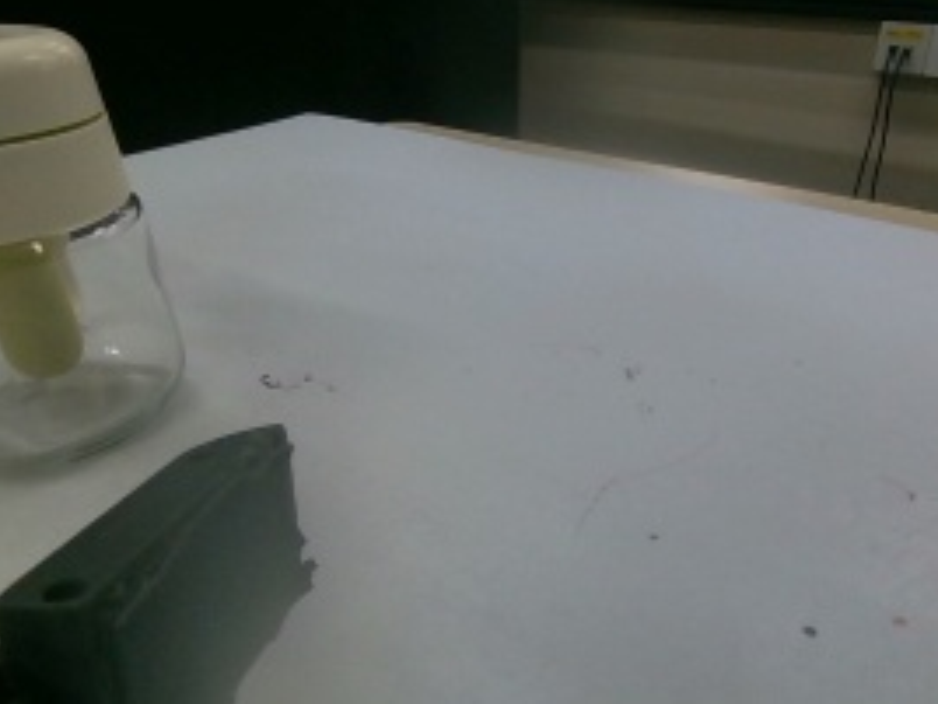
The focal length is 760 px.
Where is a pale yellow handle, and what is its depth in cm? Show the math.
Position in the image: (15, 274)
Edges: (12, 247), (36, 378)
Apparent size = √((36 − 12)² + (378 − 247)²) = 133 px
Real size ≈ 3.7 cm
Depth = focal length × real size / apparent size = 760 × 3.7 / 133 = 21.1 cm
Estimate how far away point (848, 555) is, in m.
0.198
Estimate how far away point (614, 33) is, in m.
1.547
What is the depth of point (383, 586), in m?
0.190
